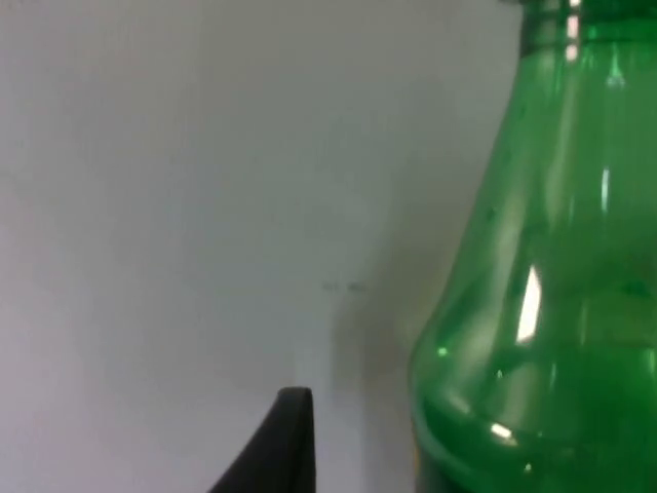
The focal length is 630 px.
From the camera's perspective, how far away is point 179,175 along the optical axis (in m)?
0.127

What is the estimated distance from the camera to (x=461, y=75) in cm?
12.5

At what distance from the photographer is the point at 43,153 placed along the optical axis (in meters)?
0.125

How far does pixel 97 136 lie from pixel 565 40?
94 millimetres

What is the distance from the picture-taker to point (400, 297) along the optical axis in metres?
0.136

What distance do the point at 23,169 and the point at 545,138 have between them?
10.5cm

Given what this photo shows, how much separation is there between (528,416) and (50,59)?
0.407 ft

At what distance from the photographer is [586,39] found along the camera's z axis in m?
0.125

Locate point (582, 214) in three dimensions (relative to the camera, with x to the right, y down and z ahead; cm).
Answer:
(5.3, -0.9, 13.4)

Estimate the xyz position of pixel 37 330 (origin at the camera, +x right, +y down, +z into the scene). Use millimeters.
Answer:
(-62, 15, 134)

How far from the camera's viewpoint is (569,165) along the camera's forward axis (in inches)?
5.21

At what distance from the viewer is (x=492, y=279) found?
139mm

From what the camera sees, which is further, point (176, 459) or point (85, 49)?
point (176, 459)

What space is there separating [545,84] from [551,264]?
38 mm

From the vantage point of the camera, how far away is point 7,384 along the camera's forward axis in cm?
13.7

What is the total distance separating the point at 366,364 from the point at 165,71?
0.074m

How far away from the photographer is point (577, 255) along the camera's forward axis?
13.6cm

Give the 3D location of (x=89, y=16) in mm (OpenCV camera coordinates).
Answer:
(-45, -45, 119)

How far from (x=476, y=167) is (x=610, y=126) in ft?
0.093
